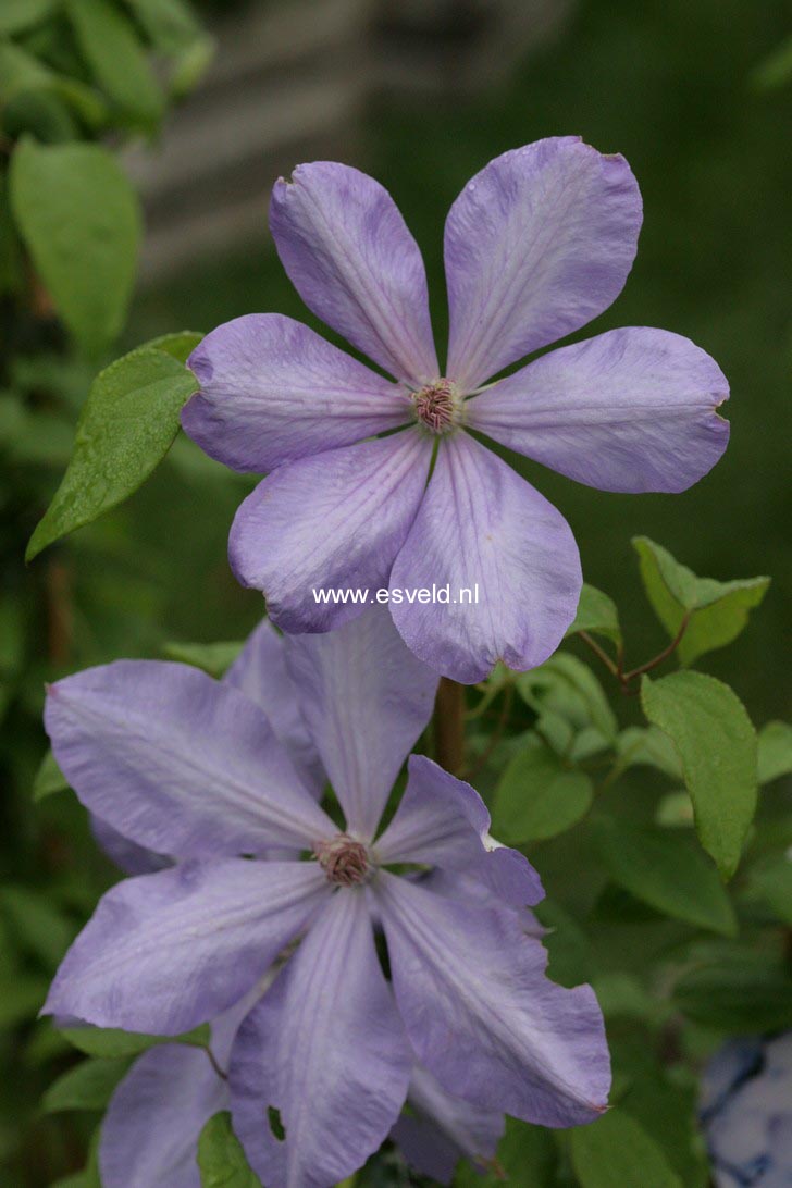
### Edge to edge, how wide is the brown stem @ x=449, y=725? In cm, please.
0.7

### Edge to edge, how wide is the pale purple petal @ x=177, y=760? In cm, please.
4.4

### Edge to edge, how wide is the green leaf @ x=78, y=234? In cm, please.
3.7

